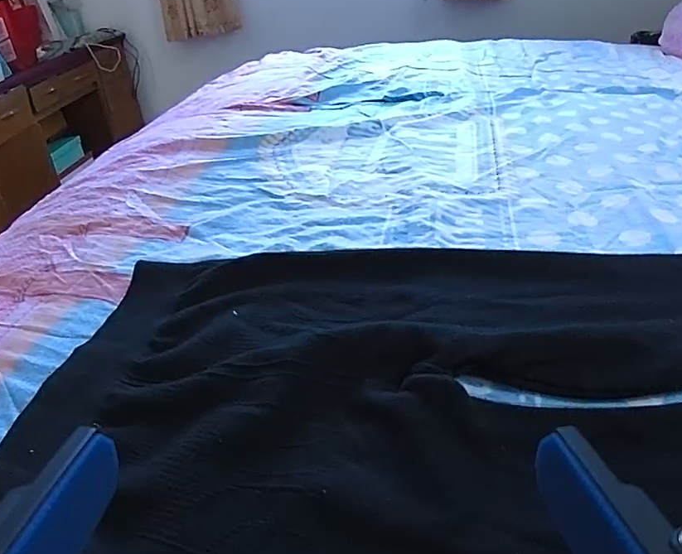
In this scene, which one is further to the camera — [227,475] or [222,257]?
[222,257]

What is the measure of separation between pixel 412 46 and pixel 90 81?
5.216ft

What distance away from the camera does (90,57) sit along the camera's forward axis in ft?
6.780

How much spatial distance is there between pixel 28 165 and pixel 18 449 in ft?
6.072

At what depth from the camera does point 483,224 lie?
47.5cm

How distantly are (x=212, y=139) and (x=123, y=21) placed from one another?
7.051 feet

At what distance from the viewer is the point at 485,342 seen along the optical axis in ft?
0.998

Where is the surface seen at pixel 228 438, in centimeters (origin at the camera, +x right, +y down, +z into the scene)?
(-6.2, 9.0, 26.8)

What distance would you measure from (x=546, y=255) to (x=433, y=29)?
2.131 meters

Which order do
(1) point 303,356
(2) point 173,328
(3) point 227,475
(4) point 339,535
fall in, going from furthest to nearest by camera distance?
(2) point 173,328, (1) point 303,356, (3) point 227,475, (4) point 339,535

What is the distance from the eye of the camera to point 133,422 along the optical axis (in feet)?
0.929

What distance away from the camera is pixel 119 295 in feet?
1.422

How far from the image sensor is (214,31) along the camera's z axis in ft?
7.226

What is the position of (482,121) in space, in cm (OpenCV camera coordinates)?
(21.6, -23.7, 72.8)

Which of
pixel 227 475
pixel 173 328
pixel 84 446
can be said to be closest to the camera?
pixel 84 446

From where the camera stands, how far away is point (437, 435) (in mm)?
261

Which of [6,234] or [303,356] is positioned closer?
[303,356]

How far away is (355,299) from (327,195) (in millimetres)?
219

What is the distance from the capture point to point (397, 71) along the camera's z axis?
104.7 centimetres

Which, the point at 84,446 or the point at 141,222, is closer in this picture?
the point at 84,446

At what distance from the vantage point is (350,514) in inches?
9.22

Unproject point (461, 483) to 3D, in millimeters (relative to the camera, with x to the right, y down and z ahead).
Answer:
(62, 105, 241)

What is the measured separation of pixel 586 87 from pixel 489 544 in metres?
0.905
